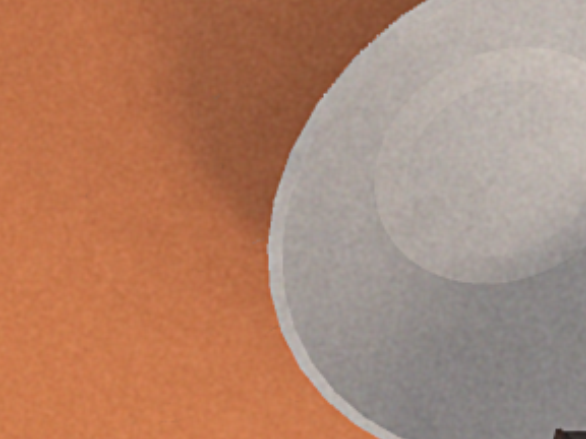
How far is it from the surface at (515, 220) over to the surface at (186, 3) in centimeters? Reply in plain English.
A straight line from the surface at (515, 220) to the surface at (186, 3) would be 10.5 centimetres long.
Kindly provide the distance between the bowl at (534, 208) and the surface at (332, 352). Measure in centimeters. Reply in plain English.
The bowl at (534, 208) and the surface at (332, 352) sit about 6.8 centimetres from each other.
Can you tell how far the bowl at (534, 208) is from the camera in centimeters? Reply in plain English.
The distance from the camera to the bowl at (534, 208) is 20.0 centimetres.
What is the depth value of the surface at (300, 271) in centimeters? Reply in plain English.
Measured from the camera, the surface at (300, 271) is 17.1 centimetres away.
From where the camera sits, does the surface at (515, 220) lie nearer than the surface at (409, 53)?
No
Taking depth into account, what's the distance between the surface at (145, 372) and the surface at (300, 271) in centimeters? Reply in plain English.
The estimated distance from the surface at (300, 271) to the surface at (145, 372) is 7.7 centimetres.
